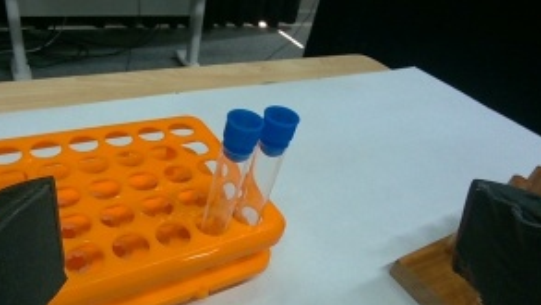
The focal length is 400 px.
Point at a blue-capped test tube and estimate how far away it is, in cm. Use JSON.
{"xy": [244, 122], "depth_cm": 17.4}
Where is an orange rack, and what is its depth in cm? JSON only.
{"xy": [132, 169], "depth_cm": 24.1}
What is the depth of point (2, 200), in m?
0.072
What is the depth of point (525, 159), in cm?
43.9
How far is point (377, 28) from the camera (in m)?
1.415
